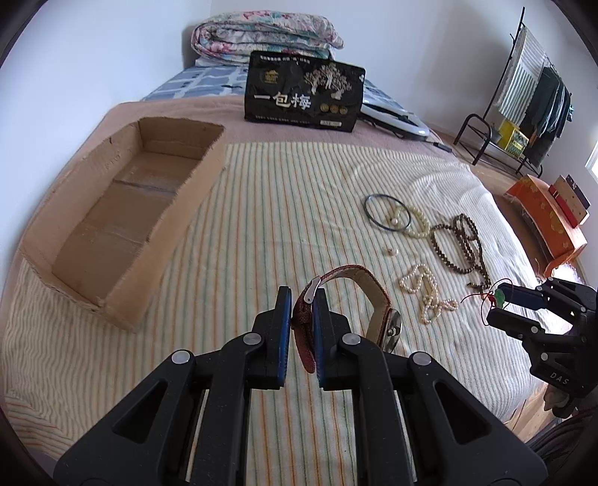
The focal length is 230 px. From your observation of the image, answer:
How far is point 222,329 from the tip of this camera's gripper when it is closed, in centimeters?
9.0

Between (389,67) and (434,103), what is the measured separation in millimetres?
572

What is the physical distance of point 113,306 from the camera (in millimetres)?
113

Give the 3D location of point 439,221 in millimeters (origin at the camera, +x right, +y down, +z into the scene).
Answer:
(220, -23, 314)

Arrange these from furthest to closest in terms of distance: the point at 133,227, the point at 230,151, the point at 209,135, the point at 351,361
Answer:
the point at 230,151
the point at 209,135
the point at 133,227
the point at 351,361

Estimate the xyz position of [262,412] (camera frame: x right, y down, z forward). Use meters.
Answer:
(-0.029, 0.136, 0.138)

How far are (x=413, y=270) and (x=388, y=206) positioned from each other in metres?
0.107

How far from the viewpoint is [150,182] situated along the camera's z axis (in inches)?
9.97

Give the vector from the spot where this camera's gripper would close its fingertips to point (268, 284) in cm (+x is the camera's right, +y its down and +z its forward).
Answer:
(-2.8, 1.0, 7.8)

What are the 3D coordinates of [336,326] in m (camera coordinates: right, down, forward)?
(0.015, 0.036, 0.087)

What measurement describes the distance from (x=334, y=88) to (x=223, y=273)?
407mm

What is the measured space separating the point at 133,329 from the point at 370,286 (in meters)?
0.190

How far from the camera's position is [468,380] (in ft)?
0.532

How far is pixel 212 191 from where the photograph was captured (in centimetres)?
27.0

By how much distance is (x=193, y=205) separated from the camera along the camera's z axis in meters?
0.227

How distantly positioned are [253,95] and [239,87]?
0.306 meters

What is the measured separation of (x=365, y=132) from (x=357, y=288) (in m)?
0.394

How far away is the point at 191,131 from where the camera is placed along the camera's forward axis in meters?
0.270

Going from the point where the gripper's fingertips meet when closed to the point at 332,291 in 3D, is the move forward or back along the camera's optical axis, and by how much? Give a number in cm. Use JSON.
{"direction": "forward", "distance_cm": 8.4}

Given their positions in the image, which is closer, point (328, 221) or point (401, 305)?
point (401, 305)

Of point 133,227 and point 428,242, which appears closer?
point 133,227

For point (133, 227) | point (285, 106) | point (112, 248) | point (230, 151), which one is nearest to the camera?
point (112, 248)

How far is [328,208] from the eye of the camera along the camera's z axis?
0.285 m

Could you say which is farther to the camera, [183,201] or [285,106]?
[285,106]

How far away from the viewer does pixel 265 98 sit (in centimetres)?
38.2

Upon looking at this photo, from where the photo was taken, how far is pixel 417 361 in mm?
62

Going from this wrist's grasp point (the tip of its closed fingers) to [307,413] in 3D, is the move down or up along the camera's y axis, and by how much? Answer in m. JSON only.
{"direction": "down", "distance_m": 0.105}
